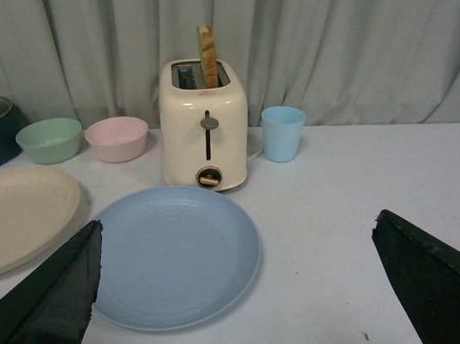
In the gripper's own frame, the light blue round matte plate at column 173, row 256's up/down displacement from the approach line is 25.8 cm down.
Seen from the wrist camera, the light blue round matte plate at column 173, row 256 is offset from the fingertips by 3.9 cm to the left.
The approach depth from the fingertips to the light blue round matte plate at column 173, row 256 is about 21.7 cm.
